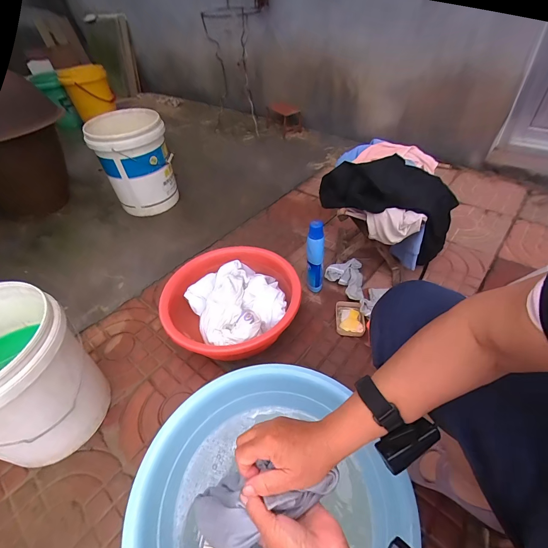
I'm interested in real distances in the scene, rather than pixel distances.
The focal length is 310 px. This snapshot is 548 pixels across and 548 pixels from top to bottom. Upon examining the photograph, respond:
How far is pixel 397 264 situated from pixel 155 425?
845 millimetres

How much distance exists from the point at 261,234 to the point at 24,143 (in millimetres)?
967

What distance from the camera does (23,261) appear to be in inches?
45.64

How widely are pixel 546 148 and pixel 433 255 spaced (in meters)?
1.044

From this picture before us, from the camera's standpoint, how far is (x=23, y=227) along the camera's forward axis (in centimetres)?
128.0

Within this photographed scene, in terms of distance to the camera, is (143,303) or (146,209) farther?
(146,209)

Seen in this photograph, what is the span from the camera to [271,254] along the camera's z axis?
0.965 m

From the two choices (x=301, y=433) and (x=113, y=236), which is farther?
(x=113, y=236)

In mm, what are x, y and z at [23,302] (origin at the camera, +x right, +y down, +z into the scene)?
(-558, 63, 686)

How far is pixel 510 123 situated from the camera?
1.391m

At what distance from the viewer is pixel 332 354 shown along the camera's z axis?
83.3 centimetres

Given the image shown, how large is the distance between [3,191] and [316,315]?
4.350ft

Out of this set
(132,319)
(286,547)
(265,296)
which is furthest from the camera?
(132,319)

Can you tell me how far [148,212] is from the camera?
1.363 metres

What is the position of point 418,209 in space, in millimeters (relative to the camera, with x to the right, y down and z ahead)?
(392, -174, 837)

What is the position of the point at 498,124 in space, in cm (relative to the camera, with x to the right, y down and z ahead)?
(100.3, -66.6, 137.7)

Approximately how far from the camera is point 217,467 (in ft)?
1.988

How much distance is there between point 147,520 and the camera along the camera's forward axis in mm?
492

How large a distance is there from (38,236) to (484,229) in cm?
176.9

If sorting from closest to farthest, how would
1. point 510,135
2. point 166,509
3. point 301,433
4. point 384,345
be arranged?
1. point 301,433
2. point 384,345
3. point 166,509
4. point 510,135

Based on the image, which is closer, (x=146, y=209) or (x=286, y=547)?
(x=286, y=547)

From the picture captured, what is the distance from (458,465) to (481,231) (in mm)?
941

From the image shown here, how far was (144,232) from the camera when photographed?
126.8cm
